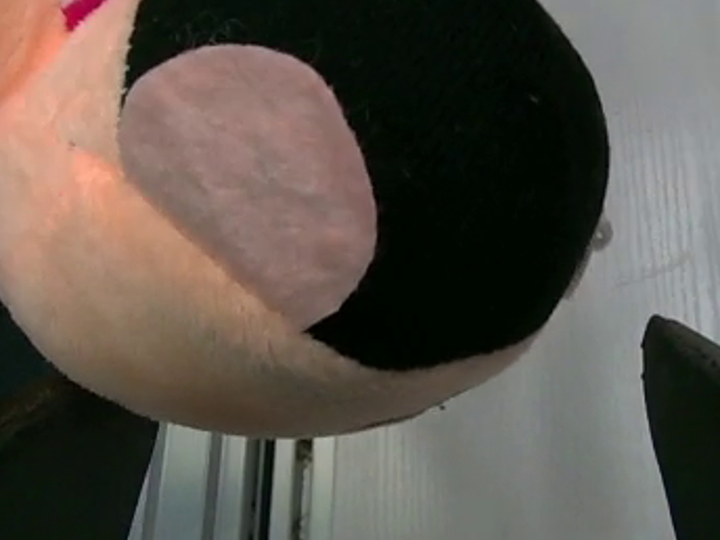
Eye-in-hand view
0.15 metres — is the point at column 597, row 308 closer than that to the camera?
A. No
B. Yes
A.
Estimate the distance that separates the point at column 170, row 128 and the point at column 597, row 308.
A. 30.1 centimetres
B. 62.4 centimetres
A.
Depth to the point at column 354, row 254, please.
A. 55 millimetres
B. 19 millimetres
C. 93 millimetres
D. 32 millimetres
C.
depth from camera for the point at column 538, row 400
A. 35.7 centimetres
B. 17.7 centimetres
A.
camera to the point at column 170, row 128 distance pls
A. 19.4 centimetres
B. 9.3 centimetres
B.
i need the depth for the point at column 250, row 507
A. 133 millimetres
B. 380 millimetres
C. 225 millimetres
B.
